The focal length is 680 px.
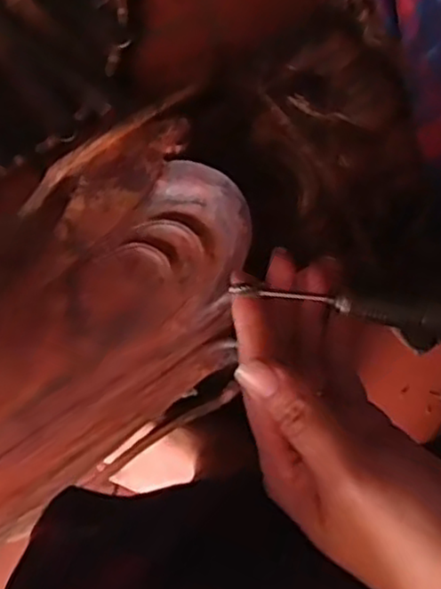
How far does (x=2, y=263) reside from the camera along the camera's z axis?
0.663 m

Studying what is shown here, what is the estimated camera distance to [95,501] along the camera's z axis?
40.5 cm

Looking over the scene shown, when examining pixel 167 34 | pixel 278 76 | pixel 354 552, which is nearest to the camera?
pixel 354 552

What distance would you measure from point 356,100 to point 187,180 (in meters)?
0.131

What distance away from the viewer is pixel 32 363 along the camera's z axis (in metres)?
0.484

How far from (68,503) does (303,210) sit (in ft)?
0.767

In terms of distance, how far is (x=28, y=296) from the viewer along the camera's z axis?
1.647ft

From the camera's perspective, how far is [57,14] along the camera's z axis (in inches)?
26.56

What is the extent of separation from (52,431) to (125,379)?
0.055 meters

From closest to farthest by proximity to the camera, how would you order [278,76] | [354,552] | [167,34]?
[354,552], [278,76], [167,34]

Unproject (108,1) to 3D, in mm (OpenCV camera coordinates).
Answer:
(-118, -305, 680)

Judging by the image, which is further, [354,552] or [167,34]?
[167,34]

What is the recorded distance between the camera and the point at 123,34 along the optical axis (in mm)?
669

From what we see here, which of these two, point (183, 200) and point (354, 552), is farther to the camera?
point (183, 200)

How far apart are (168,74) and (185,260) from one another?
0.891 ft

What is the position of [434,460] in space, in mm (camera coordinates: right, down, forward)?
(92, 68, 305)

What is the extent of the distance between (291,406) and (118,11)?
1.734 feet

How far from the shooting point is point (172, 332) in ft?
1.612

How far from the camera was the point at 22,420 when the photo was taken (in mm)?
482

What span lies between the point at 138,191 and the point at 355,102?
16.7 cm

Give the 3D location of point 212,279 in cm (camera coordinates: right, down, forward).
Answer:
(-0.5, -1.3, 47.8)

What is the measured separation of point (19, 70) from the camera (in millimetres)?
695
